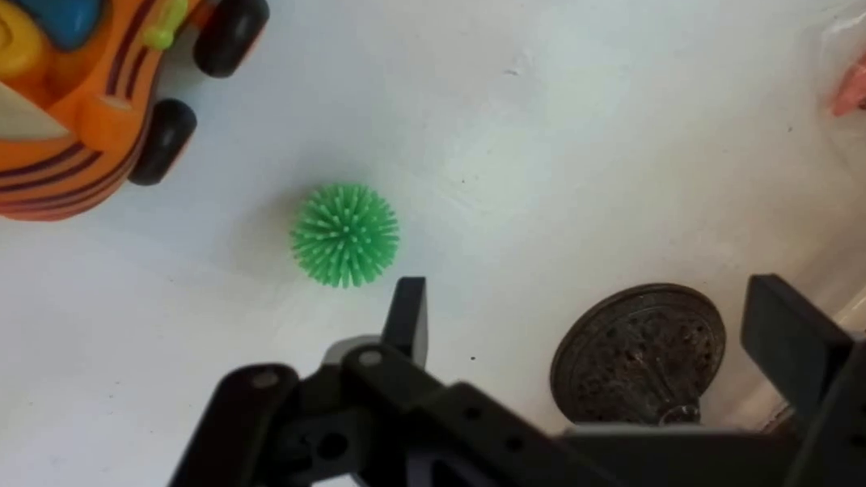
Question: Find the real distance, not the image one, between the orange toy car at (94,157) and the dark candlestick at (640,351). In centimetres, please.
Answer: ~23.6 centimeters

Question: Measure the width of the green spiky ball from the image. In centimetres, please.
Answer: ~3.7 centimeters

Question: For the green spiky ball and the dark candlestick, whose distance to the camera is larger?
Answer: the dark candlestick

